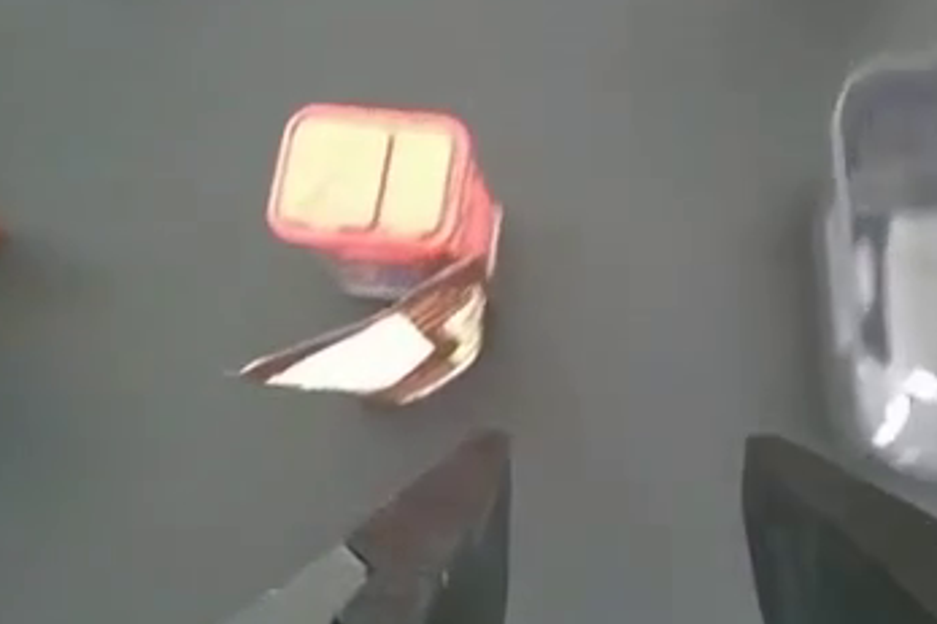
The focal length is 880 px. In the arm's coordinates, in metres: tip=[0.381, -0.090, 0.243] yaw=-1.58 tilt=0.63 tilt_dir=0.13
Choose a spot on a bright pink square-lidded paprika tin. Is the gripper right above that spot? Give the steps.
Bright pink square-lidded paprika tin: at (384, 201)
Spot straight below the gripper: (632, 533)
Gap right in the image ~ -0.081 m
Gap up in the image ~ 0.105 m
Image right, in the arm's axes = (cos(yaw), sin(yaw)) = (cos(-1.58), sin(-1.58)) = (-0.009, -1.000)
Image up, in the arm's axes = (-sin(yaw), cos(yaw)) = (1.000, -0.009)
Move = gap right * image right + gap up * image up = -0.081 * (-0.009, -1.000) + 0.105 * (1.000, -0.009) = (0.106, 0.080) m
New position = tip + move = (0.381, -0.090) + (0.106, 0.080) = (0.487, -0.010) m
Length of the move = sqrt(0.106**2 + 0.080**2) = 0.133 m
Lined up (within 0.02 m)? 0.133 >= 0.02, so no
